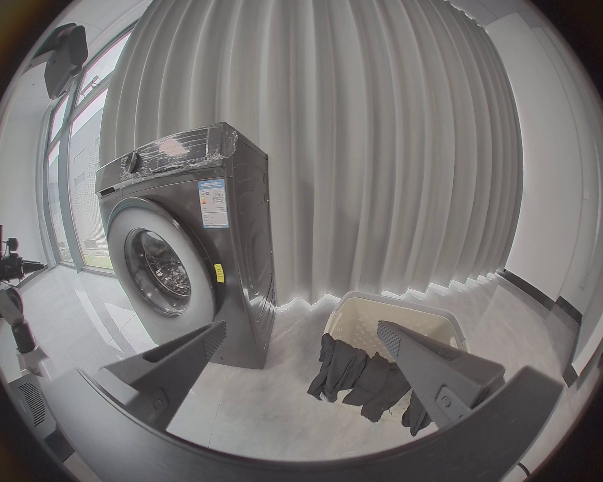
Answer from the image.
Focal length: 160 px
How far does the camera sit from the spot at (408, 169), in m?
0.745 m.
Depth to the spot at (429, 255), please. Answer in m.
0.891 m.
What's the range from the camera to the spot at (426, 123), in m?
0.615 m.
